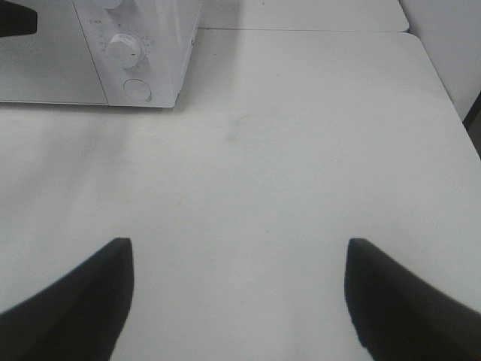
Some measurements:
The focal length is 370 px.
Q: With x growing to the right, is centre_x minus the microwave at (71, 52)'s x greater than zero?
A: yes
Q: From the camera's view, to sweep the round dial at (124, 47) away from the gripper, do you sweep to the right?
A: no
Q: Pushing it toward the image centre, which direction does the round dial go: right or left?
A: right
